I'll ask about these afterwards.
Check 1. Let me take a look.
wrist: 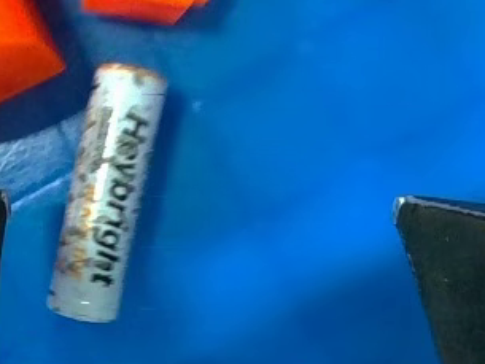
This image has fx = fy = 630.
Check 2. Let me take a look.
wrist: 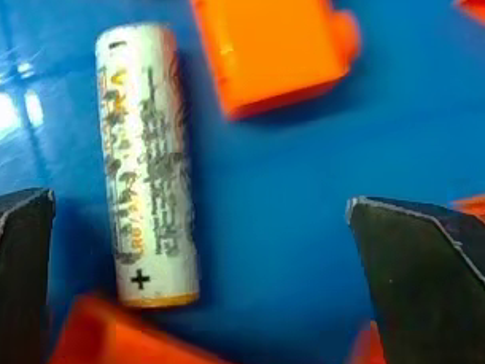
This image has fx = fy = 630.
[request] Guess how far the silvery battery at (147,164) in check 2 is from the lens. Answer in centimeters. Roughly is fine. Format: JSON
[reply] {"answer_cm": 10}
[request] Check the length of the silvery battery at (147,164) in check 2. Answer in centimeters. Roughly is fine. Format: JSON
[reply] {"answer_cm": 5}
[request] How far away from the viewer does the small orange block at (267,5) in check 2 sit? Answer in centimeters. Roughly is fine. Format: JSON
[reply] {"answer_cm": 10}
